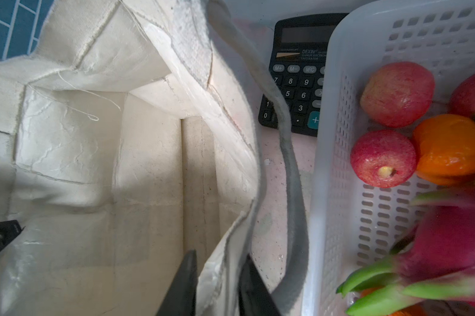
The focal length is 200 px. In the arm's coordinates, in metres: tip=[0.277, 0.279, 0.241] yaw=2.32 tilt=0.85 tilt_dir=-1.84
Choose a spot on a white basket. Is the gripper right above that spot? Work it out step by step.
White basket: at (434, 27)
Spot straight below the gripper: (294, 214)
Error right in the picture ≈ 0.145 m
Error up in the picture ≈ 0.164 m
Picture right, in the arm's axes = (cos(yaw), sin(yaw)) = (cos(2.32), sin(2.32)) = (-0.681, 0.732)
Picture up, in the arm's axes = (-sin(yaw), cos(yaw)) = (-0.732, -0.681)
Move = error right × picture right + error up × picture up = 0.145 × (-0.681, 0.732) + 0.164 × (-0.732, -0.681) = (-0.219, -0.006) m
New position = tip + move = (0.277, 0.279) + (-0.219, -0.006) = (0.058, 0.273) m
Distance to move = √((-0.219)² + (-0.006)²) = 0.219 m
Lined up (within 0.02 m)? 0.219 ≥ 0.02, so no
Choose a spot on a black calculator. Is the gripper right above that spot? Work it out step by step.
Black calculator: at (302, 33)
Spot straight below the gripper: (294, 214)
Error right in the picture ≈ 0.038 m
Error up in the picture ≈ 0.231 m
Picture right, in the arm's axes = (cos(yaw), sin(yaw)) = (cos(2.32), sin(2.32)) = (-0.681, 0.732)
Picture up, in the arm's axes = (-sin(yaw), cos(yaw)) = (-0.732, -0.681)
Move = error right × picture right + error up × picture up = 0.038 × (-0.681, 0.732) + 0.231 × (-0.732, -0.681) = (-0.195, -0.129) m
New position = tip + move = (0.277, 0.279) + (-0.195, -0.129) = (0.082, 0.150) m
Distance to move = √((-0.195)² + (-0.129)²) = 0.234 m
Lined up (within 0.02 m)? 0.234 ≥ 0.02, so no
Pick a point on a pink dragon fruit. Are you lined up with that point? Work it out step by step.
Pink dragon fruit: at (448, 265)
Spot straight below the gripper: (294, 214)
Error right in the picture ≈ 0.119 m
Error up in the picture ≈ -0.020 m
Picture right, in the arm's axes = (cos(yaw), sin(yaw)) = (cos(2.32), sin(2.32)) = (-0.681, 0.732)
Picture up, in the arm's axes = (-sin(yaw), cos(yaw)) = (-0.732, -0.681)
Move = error right × picture right + error up × picture up = 0.119 × (-0.681, 0.732) + (-0.020) × (-0.732, -0.681) = (-0.066, 0.101) m
New position = tip + move = (0.277, 0.279) + (-0.066, 0.101) = (0.211, 0.380) m
Distance to move = √((-0.066)² + 0.101²) = 0.121 m
Lined up (within 0.02 m)? 0.121 ≥ 0.02, so no
